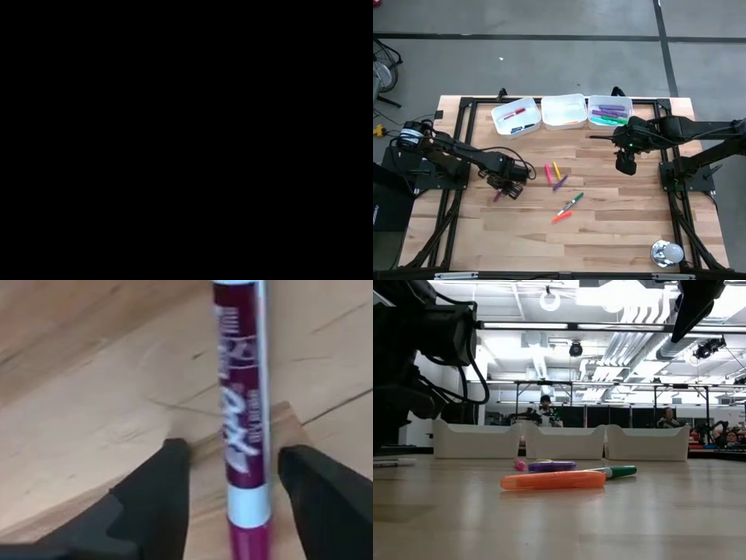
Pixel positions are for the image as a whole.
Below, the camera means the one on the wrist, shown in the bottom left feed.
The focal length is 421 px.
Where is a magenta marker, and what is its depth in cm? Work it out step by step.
Position in the image: (235, 346)
Opposite edges: (218, 386), (267, 383)
Span in pixels = √((267 − 218)² + (386 − 383)²) = 49 px
Actual span ≈ 1.1 cm
Distance from the camera = focal length × actual span ÷ span in pixels = 421 × 1.1 ÷ 49 = 9.5 cm
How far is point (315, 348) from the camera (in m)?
0.096
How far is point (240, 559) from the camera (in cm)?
11.5
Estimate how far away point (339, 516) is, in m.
0.078
